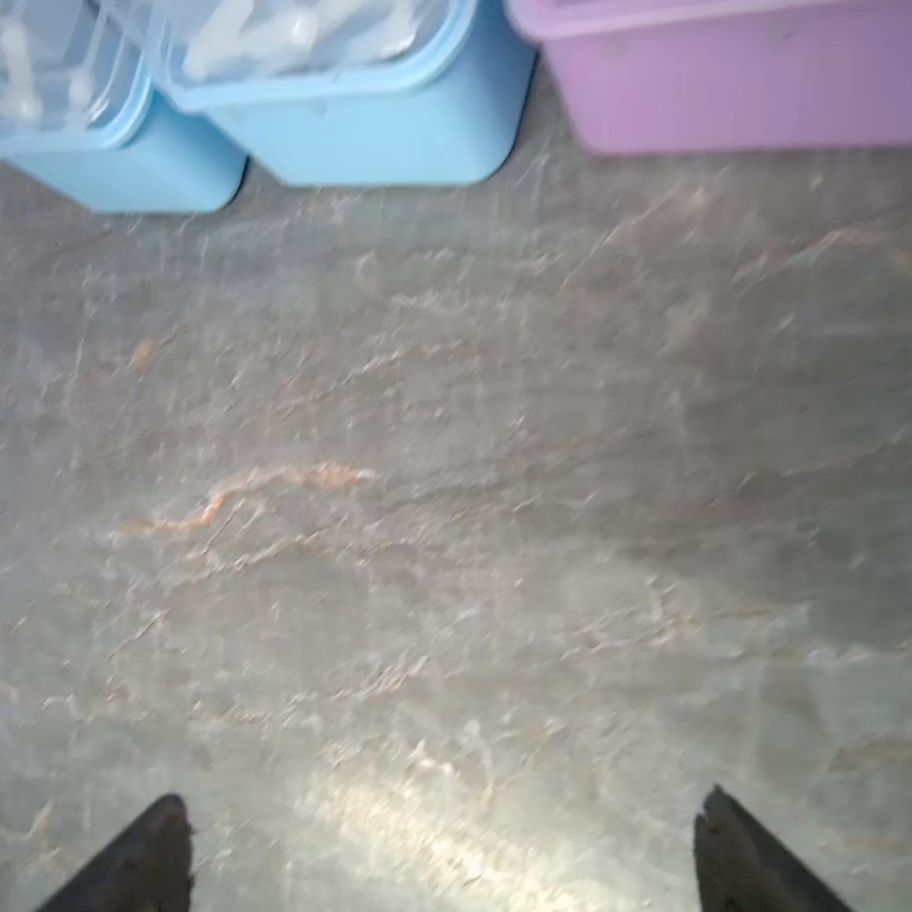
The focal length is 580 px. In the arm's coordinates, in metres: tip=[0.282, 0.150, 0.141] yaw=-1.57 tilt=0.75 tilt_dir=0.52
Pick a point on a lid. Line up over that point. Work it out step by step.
Lid: at (22, 70)
Where the gripper would land: (589, 715)
Offset right in the picture ≈ -0.229 m
Offset up in the picture ≈ 0.262 m
Picture right, in the arm's axes = (cos(yaw), sin(yaw)) = (cos(-1.57), sin(-1.57)) = (0.001, -1.000)
Picture up, in the arm's axes = (-sin(yaw), cos(yaw)) = (1.000, 0.001)
Move = offset right × picture right + offset up × picture up = -0.229 × (0.001, -1.000) + 0.262 × (1.000, 0.001) = (0.262, 0.229) m
Goal = tip + move = (0.282, 0.150) + (0.262, 0.229) = (0.544, 0.379) m
Distance to move = √(0.262² + 0.229²) = 0.348 m
Lined up to begin with (within 0.02 m)? 0.348 ≥ 0.02, so no
